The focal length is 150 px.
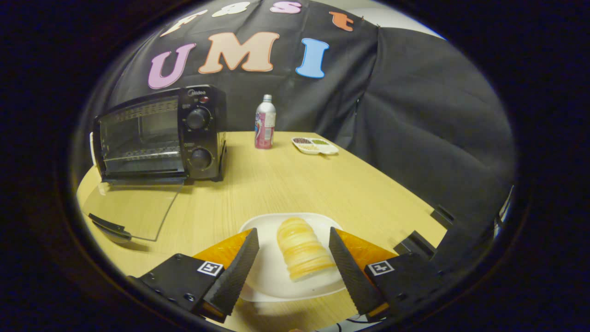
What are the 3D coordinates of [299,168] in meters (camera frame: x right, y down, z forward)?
(0.002, -0.012, 0.401)

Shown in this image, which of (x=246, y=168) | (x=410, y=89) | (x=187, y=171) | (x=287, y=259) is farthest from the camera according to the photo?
(x=410, y=89)

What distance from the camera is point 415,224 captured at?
0.752ft

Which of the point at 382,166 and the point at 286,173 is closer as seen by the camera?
the point at 286,173

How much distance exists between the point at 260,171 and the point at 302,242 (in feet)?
0.803

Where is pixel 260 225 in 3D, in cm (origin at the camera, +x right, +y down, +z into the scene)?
(-5.3, 8.5, 19.1)

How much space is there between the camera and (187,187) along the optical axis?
0.240m

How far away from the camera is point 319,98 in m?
0.704

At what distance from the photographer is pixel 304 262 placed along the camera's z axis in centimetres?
12.4

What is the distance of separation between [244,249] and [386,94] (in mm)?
932

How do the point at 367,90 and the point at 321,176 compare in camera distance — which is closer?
the point at 321,176

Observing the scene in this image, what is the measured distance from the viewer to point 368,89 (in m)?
0.719

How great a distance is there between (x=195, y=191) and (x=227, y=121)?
52.9 centimetres

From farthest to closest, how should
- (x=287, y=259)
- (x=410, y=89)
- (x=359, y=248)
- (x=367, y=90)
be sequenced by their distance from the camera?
(x=367, y=90) → (x=410, y=89) → (x=287, y=259) → (x=359, y=248)

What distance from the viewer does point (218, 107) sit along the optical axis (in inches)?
7.96

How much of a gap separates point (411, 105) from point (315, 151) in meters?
0.587

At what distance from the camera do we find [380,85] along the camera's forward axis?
64.0cm

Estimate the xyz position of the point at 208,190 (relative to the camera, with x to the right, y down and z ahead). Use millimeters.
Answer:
(-173, 40, 250)

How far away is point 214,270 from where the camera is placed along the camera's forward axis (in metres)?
0.056

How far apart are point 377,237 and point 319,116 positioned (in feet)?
2.467

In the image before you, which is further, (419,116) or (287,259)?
(419,116)

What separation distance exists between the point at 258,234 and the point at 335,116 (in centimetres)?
83.0

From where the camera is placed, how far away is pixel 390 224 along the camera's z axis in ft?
0.762
